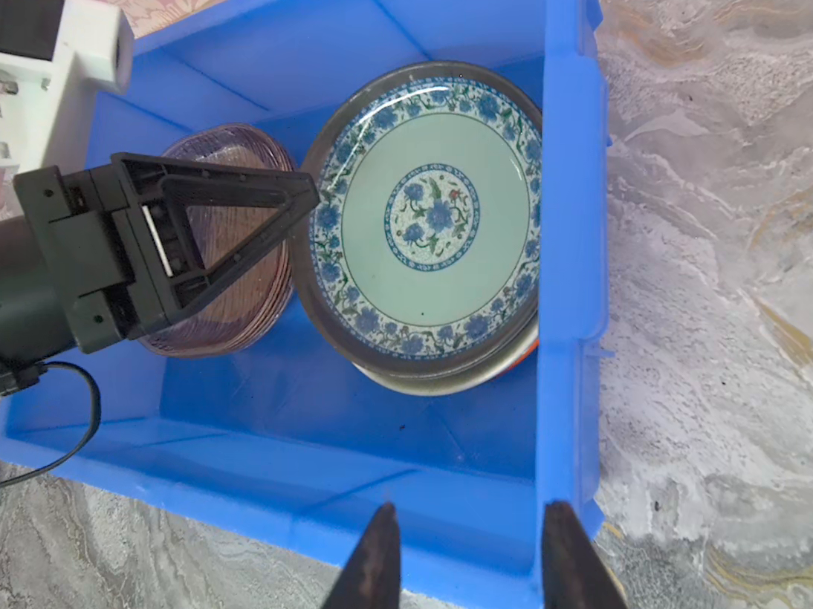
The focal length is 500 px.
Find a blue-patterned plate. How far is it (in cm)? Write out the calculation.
Position in the image: (417, 243)
Opposite edges: (413, 378), (420, 64)
Span in the image = √((420 − 413)² + (378 − 64)²) = 314 px
Actual span ≈ 15.4 cm
Depth = focal length × actual span / span in the image = 500 × 15.4 / 314 = 24.5 cm
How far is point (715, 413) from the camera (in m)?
0.218
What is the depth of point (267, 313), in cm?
30.4
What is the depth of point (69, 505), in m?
0.421
